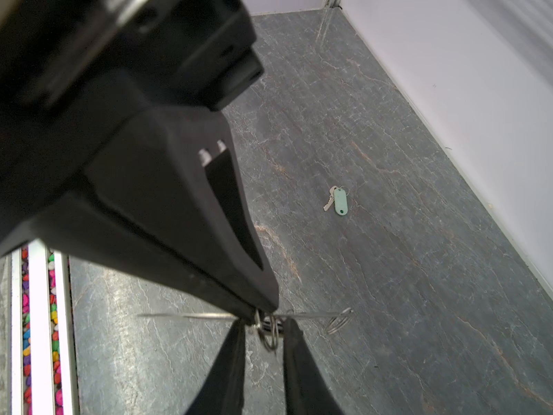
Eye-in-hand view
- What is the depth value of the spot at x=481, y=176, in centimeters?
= 49
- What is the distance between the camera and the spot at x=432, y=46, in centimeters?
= 51
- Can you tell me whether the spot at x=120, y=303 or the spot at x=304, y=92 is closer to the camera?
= spot at x=120, y=303
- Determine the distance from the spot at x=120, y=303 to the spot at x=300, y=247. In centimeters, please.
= 27
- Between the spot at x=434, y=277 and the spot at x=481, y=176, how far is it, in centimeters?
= 24
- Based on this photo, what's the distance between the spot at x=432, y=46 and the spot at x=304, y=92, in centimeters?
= 28
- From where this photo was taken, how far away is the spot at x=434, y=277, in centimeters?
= 40
